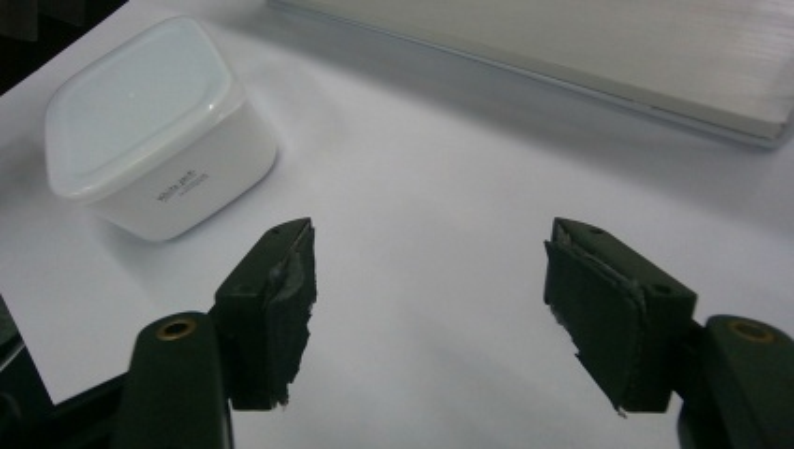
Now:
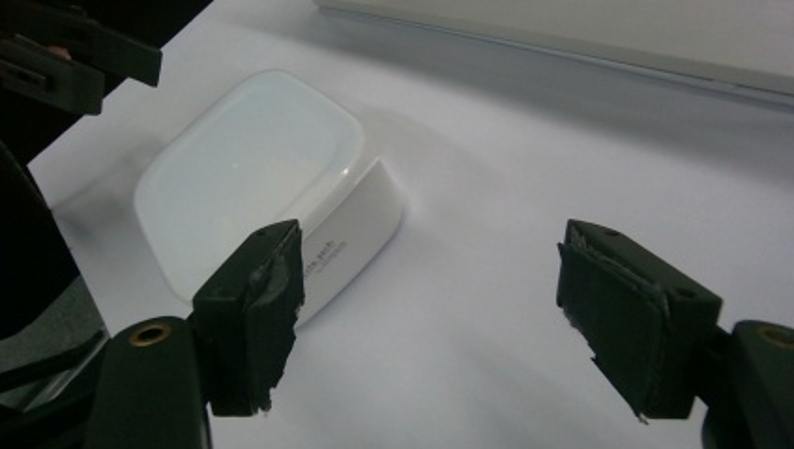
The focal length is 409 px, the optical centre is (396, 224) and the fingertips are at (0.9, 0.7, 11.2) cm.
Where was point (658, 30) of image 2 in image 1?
[584, 50]
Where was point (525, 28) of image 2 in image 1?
[464, 38]
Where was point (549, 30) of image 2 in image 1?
[487, 42]
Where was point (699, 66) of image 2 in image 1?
[620, 87]
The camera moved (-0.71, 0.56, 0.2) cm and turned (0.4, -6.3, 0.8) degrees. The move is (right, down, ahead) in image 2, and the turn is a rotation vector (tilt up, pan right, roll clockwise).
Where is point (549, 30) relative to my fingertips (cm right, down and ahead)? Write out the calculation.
Same point in image 1: (487, 42)
Lens distortion: small, but the point shifts too little to triangulate reliably
Depth by eye ≈ 24.0 cm
Right of the camera ≈ 9.1 cm
Down from the camera ≈ -11.5 cm
From the fingertips = (right, down, depth) − fingertips = (9.1, -11.5, 24.0) − (0.9, 0.7, 11.2) = (8.2, -12.2, 12.8) cm
Between the fingers? no
